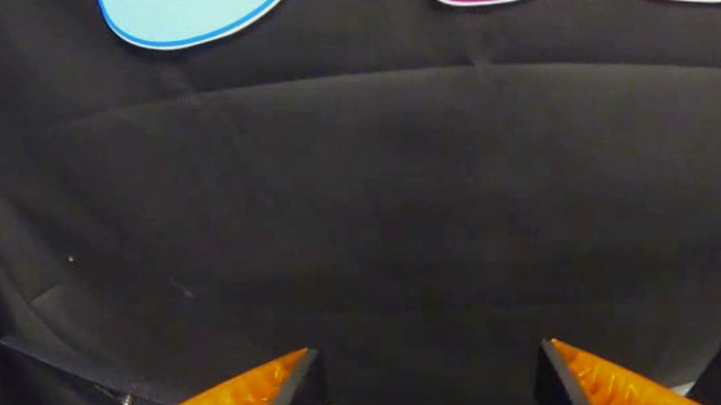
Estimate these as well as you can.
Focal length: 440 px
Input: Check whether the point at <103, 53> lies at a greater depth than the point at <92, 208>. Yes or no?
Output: No
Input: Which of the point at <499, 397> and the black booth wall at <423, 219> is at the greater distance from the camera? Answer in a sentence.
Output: Of the point at <499, 397> and the black booth wall at <423, 219>, the one farther from the camera is the point at <499, 397>.
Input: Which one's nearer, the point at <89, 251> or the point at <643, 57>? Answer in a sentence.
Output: In the comparison between the point at <89, 251> and the point at <643, 57>, the closer to the camera is the point at <643, 57>.
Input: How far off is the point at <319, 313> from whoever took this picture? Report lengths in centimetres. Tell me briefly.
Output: The point at <319, 313> is at a depth of 72.5 centimeters.
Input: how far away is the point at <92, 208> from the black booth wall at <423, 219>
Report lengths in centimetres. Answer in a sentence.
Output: Between the black booth wall at <423, 219> and the point at <92, 208>, the distance is 57.3 centimeters.
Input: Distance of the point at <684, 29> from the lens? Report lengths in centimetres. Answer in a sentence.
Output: The estimated depth of the point at <684, 29> from the camera is 36.5 centimeters.
